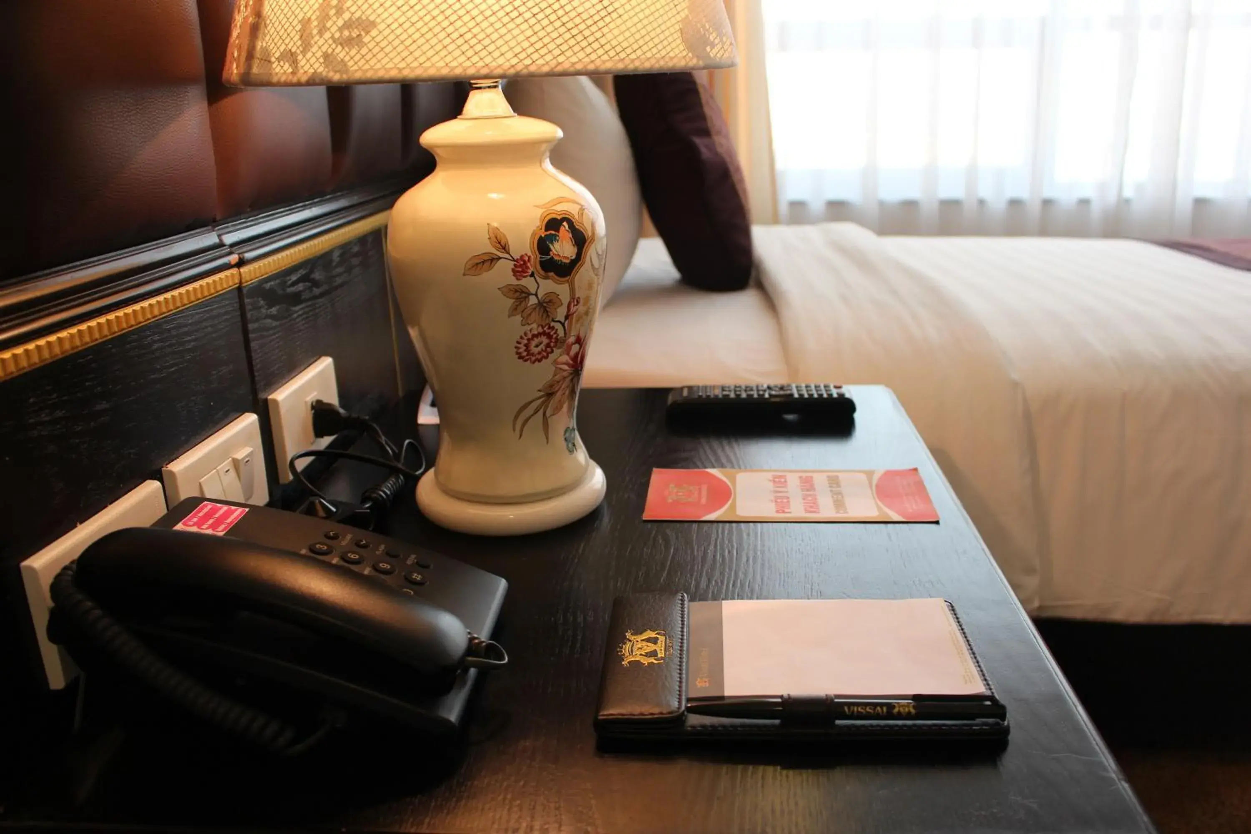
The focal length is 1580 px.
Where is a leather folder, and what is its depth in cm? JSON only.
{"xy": [663, 688], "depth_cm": 71.6}
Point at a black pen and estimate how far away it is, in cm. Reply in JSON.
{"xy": [855, 708], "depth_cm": 69.5}
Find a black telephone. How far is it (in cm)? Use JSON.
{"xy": [282, 621], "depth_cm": 67.6}
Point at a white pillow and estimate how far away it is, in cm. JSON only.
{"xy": [589, 157], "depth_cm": 152.7}
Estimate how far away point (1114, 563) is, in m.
1.271
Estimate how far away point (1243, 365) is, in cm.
130.2
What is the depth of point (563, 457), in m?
0.934
